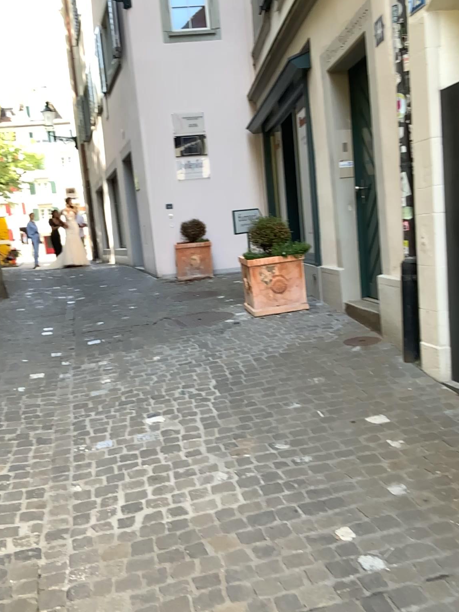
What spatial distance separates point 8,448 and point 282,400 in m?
1.58

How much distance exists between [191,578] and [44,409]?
2.20 meters

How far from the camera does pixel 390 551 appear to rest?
2241 millimetres

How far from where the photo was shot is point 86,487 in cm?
296

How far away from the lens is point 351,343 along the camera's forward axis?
4809mm

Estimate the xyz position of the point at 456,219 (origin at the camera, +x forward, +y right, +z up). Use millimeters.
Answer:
(3700, 1309, 495)

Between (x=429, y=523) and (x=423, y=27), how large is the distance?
2810mm

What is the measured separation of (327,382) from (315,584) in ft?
6.75

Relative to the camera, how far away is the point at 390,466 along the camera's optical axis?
288cm

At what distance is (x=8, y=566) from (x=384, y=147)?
10.9 ft

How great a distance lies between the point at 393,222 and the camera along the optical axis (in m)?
4.35

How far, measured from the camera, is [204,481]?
292cm

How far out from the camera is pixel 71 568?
2.33 metres

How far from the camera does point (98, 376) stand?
15.7ft

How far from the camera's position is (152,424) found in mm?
3704

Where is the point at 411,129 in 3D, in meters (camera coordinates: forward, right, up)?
(3.97, 1.12, 1.08)

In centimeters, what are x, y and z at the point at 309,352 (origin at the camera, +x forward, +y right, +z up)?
(473, 59, -34)
